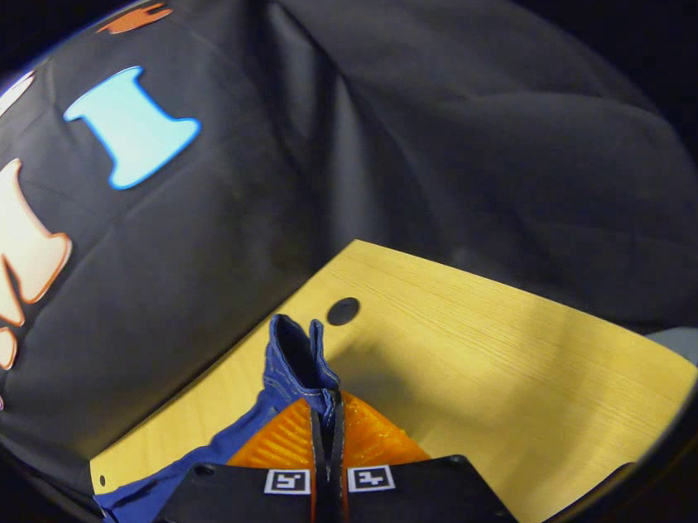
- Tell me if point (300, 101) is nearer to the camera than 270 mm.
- No
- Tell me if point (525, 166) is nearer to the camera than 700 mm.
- Yes
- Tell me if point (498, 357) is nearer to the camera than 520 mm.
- Yes
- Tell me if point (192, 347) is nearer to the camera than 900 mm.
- Yes
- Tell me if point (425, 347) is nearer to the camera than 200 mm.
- No
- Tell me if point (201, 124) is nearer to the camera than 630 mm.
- Yes
